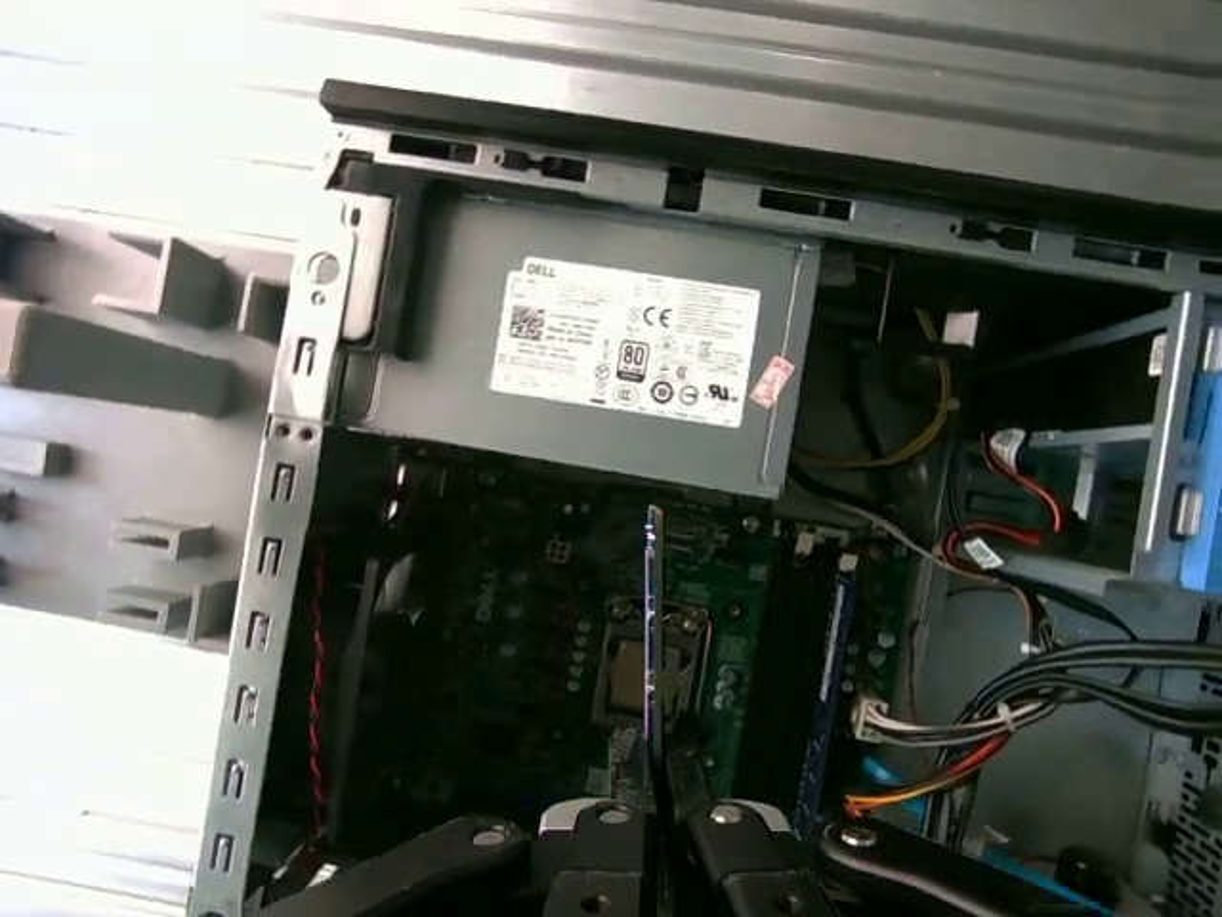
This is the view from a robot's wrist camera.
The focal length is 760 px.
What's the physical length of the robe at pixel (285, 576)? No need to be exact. robe not found
